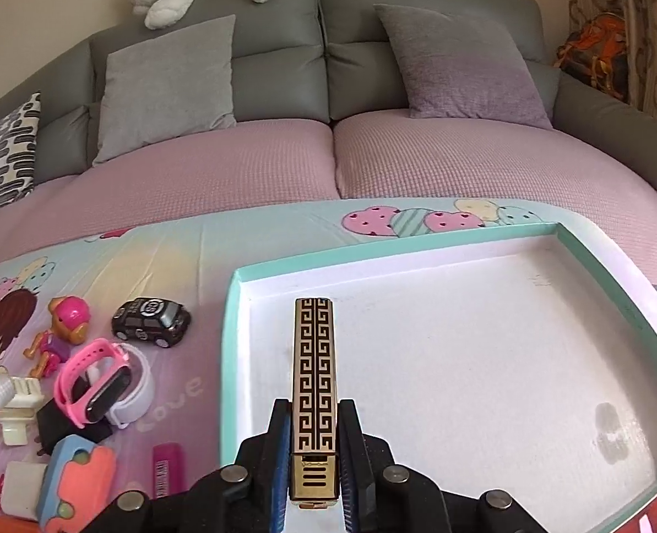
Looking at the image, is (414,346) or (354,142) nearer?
(414,346)

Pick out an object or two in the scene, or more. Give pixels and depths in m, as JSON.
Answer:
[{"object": "pink stick", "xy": [167, 469], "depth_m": 0.144}, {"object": "pink watch", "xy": [97, 381], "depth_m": 0.155}, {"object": "black toy car", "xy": [151, 320], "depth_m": 0.219}, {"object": "black charger", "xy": [56, 419], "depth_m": 0.151}, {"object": "toy pup", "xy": [64, 331], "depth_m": 0.219}, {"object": "teal-rimmed white tray", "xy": [469, 373], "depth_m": 0.186}]

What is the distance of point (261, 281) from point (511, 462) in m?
0.204

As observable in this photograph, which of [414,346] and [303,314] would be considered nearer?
[303,314]

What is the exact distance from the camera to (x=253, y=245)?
318 mm

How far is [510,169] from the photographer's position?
0.458 metres

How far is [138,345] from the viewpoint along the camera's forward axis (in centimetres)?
23.1

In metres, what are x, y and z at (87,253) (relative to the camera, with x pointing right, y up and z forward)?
(-0.301, 0.029, 0.350)

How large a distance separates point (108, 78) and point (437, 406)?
1.085 meters

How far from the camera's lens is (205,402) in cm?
18.8

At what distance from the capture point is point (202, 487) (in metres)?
0.064

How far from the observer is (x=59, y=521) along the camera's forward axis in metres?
0.098

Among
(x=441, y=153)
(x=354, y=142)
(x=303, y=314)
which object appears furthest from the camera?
(x=354, y=142)

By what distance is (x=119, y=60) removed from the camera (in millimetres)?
711

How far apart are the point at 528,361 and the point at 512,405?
0.122 ft

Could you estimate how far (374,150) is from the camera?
0.545 m

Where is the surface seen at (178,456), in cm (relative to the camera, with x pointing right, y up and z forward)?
(-8.5, -10.5, 15.5)

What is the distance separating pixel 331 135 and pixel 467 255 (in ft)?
2.071
